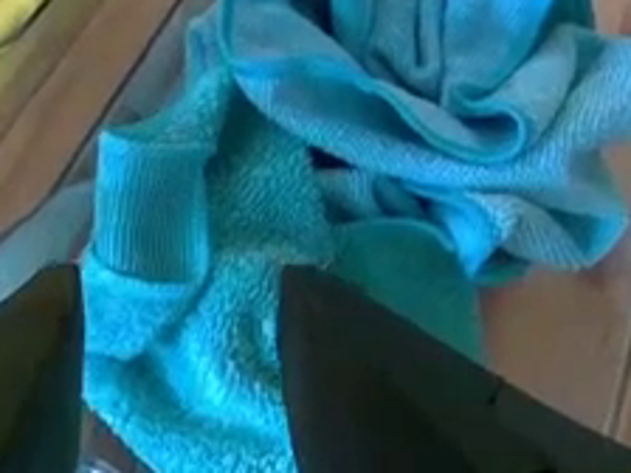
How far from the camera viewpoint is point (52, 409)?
77 mm

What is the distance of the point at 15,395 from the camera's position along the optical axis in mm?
69

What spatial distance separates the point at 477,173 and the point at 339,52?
0.192ft

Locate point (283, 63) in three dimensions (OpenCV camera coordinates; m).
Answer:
(-0.010, -0.053, 0.279)

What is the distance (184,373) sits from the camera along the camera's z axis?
0.25m

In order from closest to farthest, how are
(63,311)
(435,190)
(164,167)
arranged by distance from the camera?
(63,311) → (164,167) → (435,190)

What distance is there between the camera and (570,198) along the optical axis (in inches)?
11.75

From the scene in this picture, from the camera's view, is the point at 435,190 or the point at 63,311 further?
the point at 435,190

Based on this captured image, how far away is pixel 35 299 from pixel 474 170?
0.21m

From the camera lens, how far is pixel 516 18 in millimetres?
331

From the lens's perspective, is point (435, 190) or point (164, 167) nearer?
point (164, 167)

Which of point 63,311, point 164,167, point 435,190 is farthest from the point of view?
point 435,190

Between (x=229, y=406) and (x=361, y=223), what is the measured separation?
0.07m

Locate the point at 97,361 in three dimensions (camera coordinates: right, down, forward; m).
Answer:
(-0.062, 0.036, 0.255)

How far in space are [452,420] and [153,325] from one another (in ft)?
0.61

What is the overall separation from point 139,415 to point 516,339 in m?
0.17

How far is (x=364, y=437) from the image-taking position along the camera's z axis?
83 millimetres

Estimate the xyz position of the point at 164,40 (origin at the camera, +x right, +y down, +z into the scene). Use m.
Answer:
(-0.063, -0.082, 0.374)

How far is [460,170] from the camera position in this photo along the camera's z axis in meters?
0.28

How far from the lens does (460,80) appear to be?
0.32 metres

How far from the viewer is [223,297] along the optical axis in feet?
0.84

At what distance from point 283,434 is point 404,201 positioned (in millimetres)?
87
